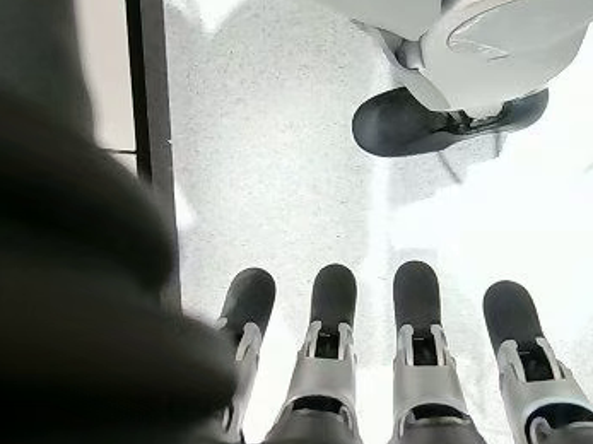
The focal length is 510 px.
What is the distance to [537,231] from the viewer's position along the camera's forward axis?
0.493 metres

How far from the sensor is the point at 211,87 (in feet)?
1.996

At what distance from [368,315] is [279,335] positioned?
0.383ft

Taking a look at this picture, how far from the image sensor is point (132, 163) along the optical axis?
565 millimetres

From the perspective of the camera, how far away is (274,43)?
581 millimetres

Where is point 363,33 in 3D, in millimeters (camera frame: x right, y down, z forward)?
(69, -189, 543)

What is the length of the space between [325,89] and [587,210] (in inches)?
11.48

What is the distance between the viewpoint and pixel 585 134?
47.4 cm

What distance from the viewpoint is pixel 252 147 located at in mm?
598

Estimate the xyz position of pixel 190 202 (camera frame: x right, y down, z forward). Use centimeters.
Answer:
(-12.6, -2.2, 63.1)

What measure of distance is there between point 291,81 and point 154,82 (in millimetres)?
153

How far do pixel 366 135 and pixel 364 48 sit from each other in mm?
94

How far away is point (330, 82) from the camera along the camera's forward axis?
1.842 feet

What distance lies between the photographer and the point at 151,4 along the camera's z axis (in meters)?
0.597

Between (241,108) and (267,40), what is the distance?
76mm

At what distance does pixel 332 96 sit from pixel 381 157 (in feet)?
0.276

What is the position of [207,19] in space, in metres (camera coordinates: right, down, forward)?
(-0.096, -0.220, 0.604)

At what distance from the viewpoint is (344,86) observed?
1.828ft
